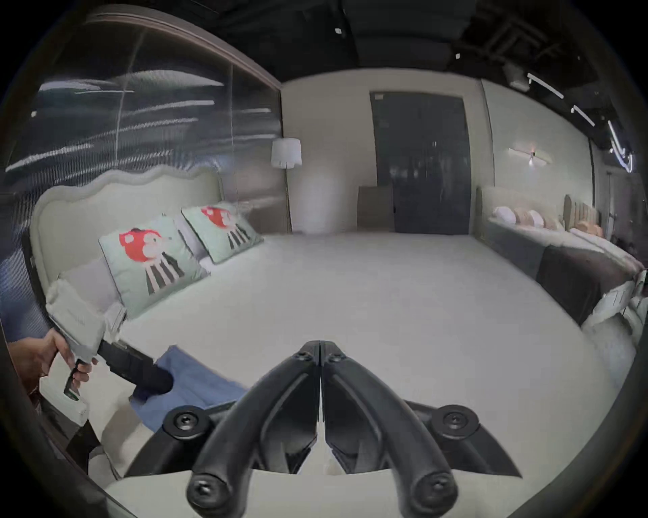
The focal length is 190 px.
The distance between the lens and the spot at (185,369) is 0.29 m.
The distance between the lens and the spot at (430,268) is 0.69 m.
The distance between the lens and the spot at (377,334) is 0.40 m.
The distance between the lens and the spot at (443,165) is 2.18 m.
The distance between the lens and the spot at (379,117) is 2.16 m.
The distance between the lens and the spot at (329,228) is 2.88 m.
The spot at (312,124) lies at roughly 2.40 m from the camera.
